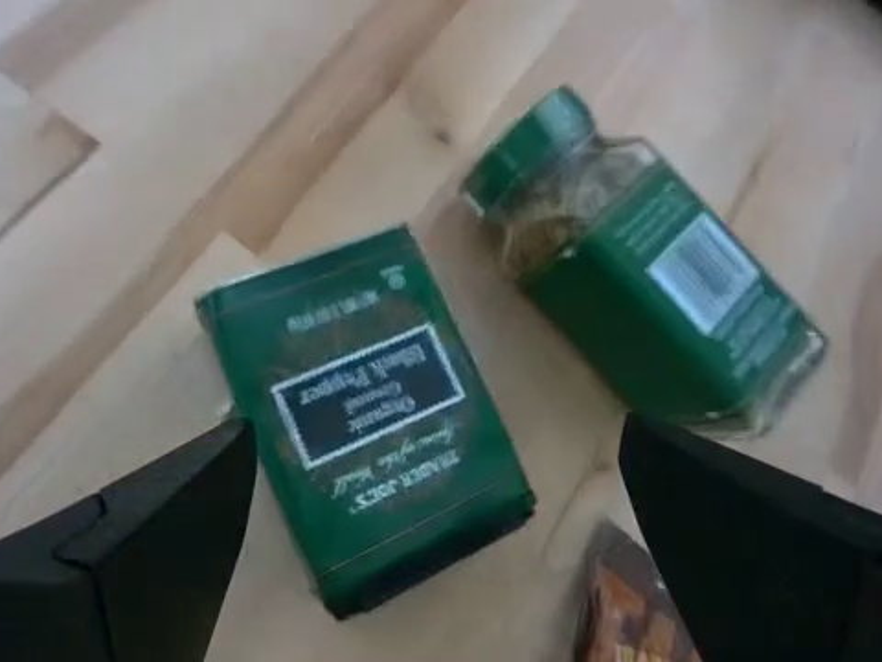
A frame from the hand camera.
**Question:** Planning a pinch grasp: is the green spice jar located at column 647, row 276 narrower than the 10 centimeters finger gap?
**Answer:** Yes.

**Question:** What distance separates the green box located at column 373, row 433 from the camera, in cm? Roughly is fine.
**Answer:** Its depth is about 14 centimeters.

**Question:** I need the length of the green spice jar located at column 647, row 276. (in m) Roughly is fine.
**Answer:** Looks like 0.11 meters.

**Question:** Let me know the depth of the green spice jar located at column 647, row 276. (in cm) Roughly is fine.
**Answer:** The green spice jar located at column 647, row 276 sits about 16 centimeters away.

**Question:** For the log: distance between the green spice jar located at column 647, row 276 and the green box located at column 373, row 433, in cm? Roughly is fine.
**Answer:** My estimate is 8 centimeters.

